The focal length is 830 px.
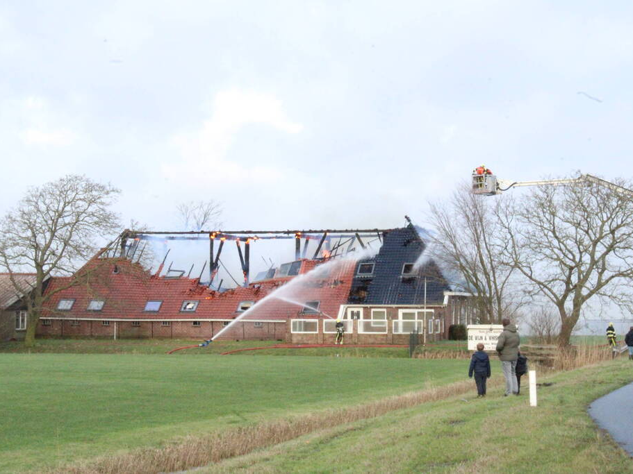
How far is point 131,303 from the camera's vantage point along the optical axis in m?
70.8

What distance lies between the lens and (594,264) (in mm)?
48375

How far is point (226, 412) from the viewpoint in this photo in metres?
23.0

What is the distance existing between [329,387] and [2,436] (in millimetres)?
14125

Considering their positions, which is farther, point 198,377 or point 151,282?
point 151,282

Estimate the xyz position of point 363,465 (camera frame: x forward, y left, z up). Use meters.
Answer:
(13.22, -0.75, -3.66)

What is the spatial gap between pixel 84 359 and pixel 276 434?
2984cm

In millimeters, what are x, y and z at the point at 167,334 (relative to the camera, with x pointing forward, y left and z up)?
(68290, 12294, -8010)

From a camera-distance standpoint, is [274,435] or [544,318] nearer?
[274,435]

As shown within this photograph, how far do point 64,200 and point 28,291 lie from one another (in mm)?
11357

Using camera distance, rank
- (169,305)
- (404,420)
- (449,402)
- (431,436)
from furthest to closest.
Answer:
(169,305) → (449,402) → (404,420) → (431,436)

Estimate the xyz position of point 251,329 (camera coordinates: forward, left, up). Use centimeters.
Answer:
(6579, 513, -734)

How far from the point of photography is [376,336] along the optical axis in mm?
58028

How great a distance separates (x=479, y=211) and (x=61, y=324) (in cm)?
3613

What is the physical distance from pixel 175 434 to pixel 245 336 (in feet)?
154

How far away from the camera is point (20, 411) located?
22.1 metres

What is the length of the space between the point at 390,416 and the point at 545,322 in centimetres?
3526

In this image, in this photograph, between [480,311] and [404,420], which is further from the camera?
[480,311]

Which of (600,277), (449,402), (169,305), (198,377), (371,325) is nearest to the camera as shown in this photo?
(449,402)

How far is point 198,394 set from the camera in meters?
27.3

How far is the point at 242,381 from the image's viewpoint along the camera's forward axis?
32369mm

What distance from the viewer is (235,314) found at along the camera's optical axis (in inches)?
2653

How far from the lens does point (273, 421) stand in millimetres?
21179
